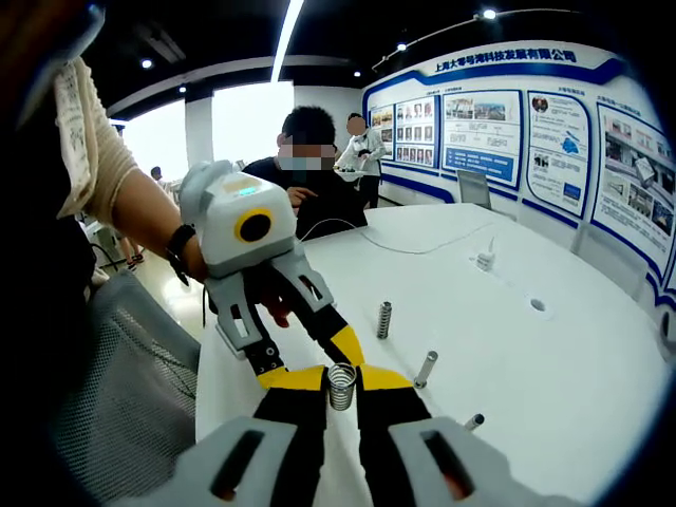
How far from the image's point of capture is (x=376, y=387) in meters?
0.083

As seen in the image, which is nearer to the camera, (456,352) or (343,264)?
(456,352)

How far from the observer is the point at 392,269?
1.504 ft

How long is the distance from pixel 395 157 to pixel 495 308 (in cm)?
370.5

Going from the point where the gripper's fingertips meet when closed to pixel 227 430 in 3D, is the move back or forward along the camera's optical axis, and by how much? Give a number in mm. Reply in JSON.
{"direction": "back", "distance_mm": 80}

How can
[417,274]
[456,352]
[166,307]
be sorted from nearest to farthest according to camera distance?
[456,352] → [417,274] → [166,307]

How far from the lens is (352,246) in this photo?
564 millimetres

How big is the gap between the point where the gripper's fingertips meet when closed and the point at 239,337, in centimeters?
7.5

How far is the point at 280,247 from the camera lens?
17.4 centimetres

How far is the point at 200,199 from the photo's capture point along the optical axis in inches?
4.85

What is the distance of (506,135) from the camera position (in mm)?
1488

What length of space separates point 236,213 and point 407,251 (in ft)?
1.536

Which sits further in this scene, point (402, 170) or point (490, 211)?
point (402, 170)

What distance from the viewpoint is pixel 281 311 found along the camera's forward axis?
0.210m

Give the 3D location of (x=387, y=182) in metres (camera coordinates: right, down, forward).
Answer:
(0.825, -1.468, 3.894)

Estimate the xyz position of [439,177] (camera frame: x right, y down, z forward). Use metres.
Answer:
(1.302, -1.115, 2.630)

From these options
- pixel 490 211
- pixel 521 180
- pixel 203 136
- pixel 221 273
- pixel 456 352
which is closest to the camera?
pixel 221 273

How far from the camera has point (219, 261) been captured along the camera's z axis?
137mm

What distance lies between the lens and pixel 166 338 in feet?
0.722

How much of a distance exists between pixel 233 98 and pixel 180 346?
15.210 feet

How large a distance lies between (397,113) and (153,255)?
169.61 inches

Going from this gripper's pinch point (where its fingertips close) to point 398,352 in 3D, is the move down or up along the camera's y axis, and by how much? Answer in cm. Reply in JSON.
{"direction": "down", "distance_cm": 5.9}

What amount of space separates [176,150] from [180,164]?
30.1 centimetres

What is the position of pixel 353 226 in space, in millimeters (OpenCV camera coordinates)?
(33, -106, 676)

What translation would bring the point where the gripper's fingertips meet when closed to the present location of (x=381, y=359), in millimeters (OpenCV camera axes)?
(46, 64, 136)

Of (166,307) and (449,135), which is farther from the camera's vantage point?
(449,135)

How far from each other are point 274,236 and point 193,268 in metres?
0.098
